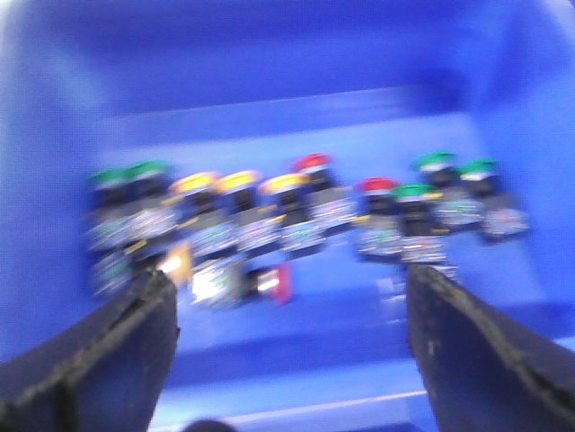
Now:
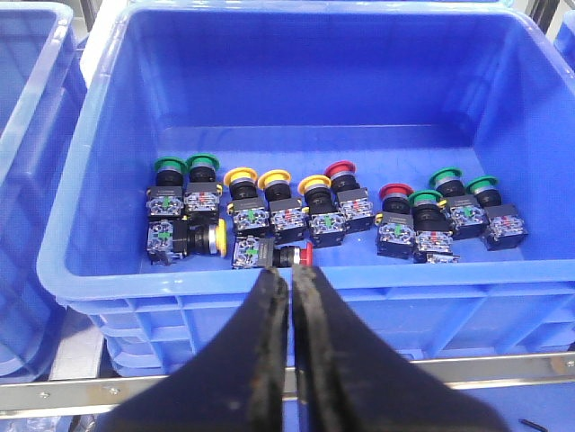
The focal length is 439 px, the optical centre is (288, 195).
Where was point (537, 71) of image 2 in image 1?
[549, 34]
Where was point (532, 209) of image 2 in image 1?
[536, 199]
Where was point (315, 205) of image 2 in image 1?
[288, 213]
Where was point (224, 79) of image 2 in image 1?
[162, 61]
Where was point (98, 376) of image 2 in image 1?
out of view
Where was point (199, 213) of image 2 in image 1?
[151, 239]
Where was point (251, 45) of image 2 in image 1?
[188, 19]
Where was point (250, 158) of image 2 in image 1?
[208, 151]
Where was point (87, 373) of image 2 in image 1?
out of view
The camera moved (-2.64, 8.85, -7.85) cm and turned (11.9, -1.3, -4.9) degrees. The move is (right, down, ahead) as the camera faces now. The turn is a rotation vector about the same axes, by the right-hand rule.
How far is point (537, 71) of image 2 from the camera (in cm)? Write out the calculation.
Same point in image 1: (549, 34)
Lens distortion: small
Without the rotation = (549, 34) rotated by (-11.9, 1.3, 4.9) degrees = (559, 152)
Shift in y = 152 - 71 = 81 px
Pixels from centre = 152 - 195 = -43 px
Depth = (focal length * move down - pixels from centre * move ahead) / shift = (439 * 8.85 - (-43) * (-7.85)) / 81 = (3885.15 - 337.55) / 81 = 3547.6 / 81 = 43.8 cm
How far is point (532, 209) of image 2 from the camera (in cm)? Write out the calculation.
Same point in image 1: (536, 199)
Lens distortion: small
Without the rotation = (536, 199) rotated by (-11.9, 1.3, 4.9) degrees = (552, 315)
Shift in y = 315 - 209 = 106 px
Pixels from centre = 315 - 195 = 120 px
Depth = (focal length * move down - pixels from centre * move ahead) / shift = (439 * 8.85 - 120 * (-7.85)) / 106 = (3885.15 - (-942)) / 106 = 4827.15 / 106 = 45.5 cm
